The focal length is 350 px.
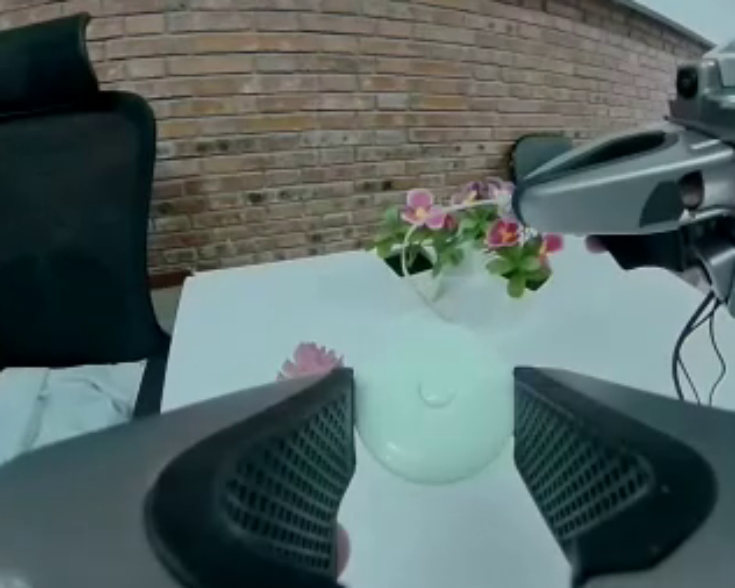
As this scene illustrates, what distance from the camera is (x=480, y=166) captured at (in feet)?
4.097

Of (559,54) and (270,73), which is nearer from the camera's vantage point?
(270,73)

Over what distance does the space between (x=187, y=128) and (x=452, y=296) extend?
0.877 m

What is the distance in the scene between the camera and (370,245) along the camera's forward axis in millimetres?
1315

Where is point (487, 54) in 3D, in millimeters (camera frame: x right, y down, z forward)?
(399, -819, 972)

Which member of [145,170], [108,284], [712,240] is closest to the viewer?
[712,240]

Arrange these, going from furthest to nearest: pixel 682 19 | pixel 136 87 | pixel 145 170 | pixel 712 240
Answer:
pixel 682 19 > pixel 136 87 > pixel 145 170 > pixel 712 240

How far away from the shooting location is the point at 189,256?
1131 millimetres

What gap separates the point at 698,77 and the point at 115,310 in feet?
2.810

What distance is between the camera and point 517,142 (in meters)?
1.213

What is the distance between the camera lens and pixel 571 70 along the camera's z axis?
1.090m

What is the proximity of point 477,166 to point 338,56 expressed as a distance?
2.214 ft

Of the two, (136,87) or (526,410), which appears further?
(136,87)

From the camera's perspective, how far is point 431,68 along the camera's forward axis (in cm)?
96.0

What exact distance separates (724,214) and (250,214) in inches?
45.35

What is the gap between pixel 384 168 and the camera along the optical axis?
1141 mm

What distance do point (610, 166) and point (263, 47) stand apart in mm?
998

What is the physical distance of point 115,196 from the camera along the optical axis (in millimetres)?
556

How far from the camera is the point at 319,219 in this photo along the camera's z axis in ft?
3.900

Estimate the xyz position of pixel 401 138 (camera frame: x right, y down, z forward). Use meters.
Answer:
(0.104, -0.518, 1.088)

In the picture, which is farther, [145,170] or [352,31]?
[352,31]

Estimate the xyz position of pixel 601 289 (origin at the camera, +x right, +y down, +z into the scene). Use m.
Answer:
(0.368, 0.007, 0.489)

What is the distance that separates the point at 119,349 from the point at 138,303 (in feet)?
0.410
